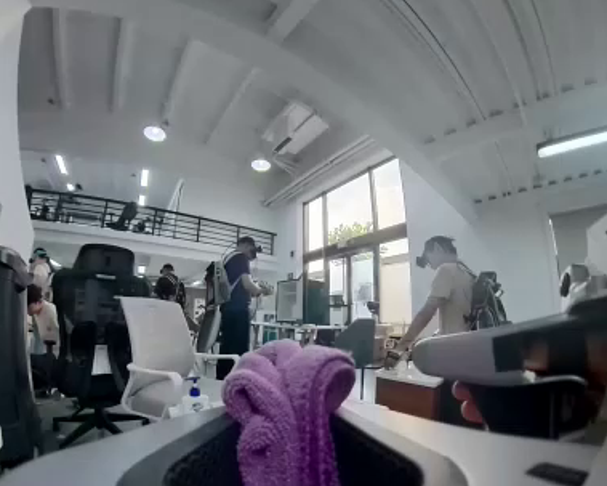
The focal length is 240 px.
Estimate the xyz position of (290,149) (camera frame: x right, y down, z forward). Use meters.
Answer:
(-0.313, -2.467, 6.377)

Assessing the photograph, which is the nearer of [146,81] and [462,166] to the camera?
[462,166]

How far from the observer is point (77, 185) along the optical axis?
4685mm

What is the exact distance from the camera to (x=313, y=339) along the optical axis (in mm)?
2053

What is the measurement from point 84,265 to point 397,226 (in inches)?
202.14

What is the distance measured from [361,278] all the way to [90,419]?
17.436ft

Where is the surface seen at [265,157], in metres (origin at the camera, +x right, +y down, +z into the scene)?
(-1.028, -2.370, 6.637)

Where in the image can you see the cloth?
[290, 448]

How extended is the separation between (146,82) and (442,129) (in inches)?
231.64

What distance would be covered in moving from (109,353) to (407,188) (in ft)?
16.941

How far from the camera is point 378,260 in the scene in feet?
17.235

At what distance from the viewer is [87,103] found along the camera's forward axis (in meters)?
4.248

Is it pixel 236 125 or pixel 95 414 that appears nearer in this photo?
pixel 95 414

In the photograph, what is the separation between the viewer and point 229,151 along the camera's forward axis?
6.765 metres

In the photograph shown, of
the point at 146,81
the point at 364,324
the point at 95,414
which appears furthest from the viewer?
the point at 146,81

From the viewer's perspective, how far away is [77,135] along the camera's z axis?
4.288 m

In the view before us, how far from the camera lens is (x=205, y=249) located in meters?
6.314

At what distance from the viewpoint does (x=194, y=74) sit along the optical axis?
4.553 meters
